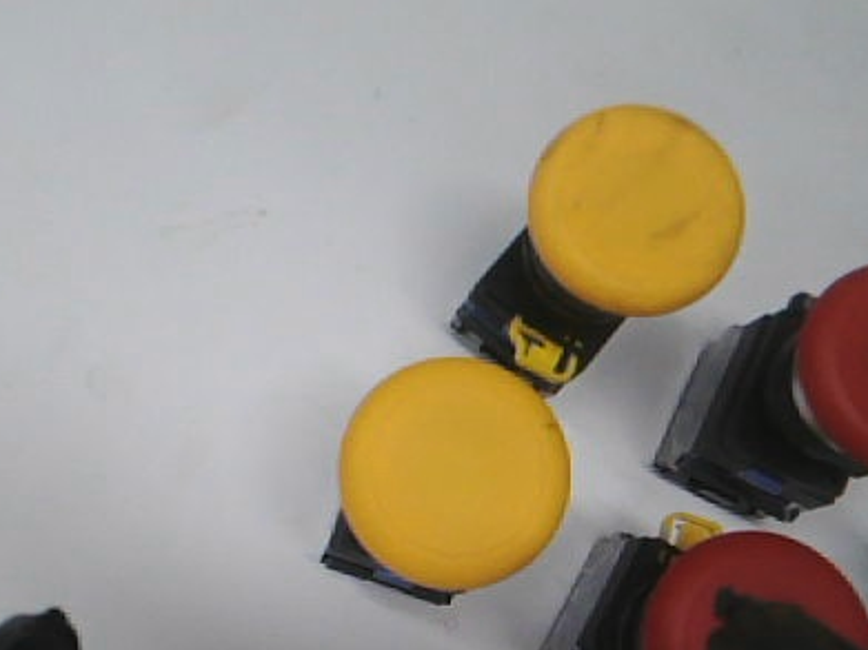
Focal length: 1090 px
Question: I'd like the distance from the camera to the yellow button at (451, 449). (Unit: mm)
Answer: 177

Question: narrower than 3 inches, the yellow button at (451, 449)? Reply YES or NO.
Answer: YES

